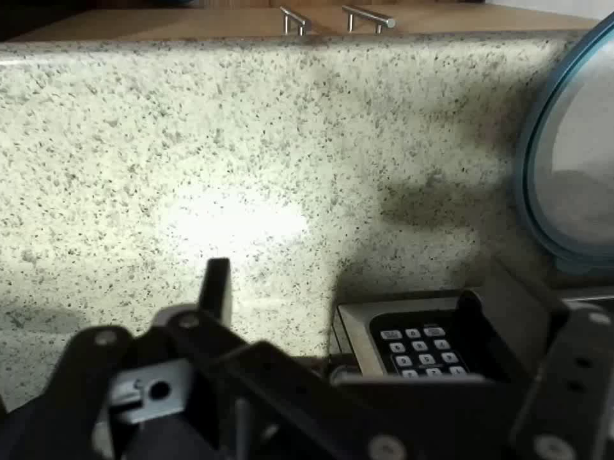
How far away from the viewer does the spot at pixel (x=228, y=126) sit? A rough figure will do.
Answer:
roughly 364 mm
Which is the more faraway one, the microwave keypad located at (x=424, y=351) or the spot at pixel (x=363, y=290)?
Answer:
the spot at pixel (x=363, y=290)
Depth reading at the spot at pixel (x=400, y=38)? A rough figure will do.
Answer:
roughly 362 mm
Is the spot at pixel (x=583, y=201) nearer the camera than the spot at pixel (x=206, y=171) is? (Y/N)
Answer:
N
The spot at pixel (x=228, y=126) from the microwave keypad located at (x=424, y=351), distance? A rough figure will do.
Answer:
roughly 236 mm
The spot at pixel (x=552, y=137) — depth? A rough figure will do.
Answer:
roughly 424 mm
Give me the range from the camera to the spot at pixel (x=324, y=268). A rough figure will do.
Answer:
roughly 443 mm
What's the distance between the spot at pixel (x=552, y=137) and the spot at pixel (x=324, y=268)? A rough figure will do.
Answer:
roughly 229 mm
